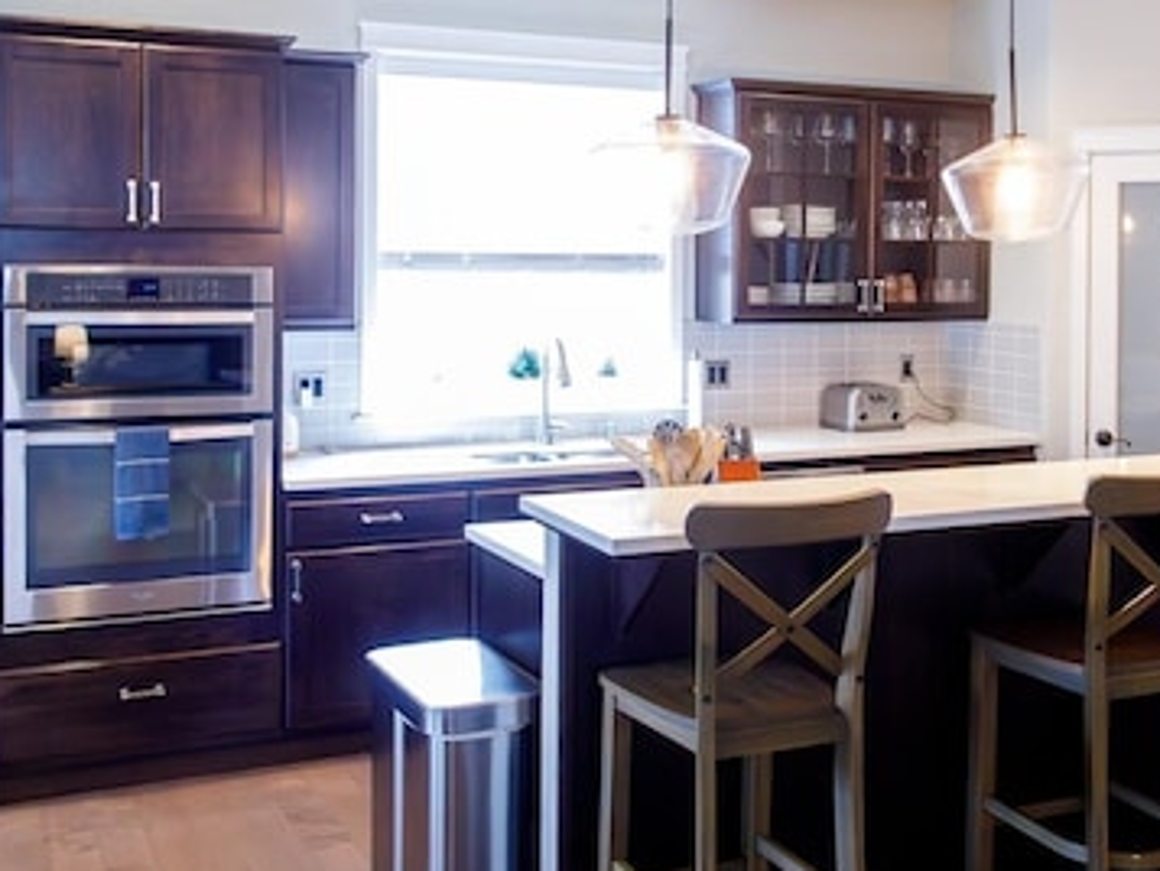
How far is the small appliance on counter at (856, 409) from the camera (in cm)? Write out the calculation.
Opposite edges: (818, 406), (904, 406)
Actual span: about 34.1 cm
Apparent span = 904 - 818 = 86 px
Focal length: about 1590 px
Depth = focal length * actual span / apparent span = 1590 * 34.1 / 86 = 630.5 cm
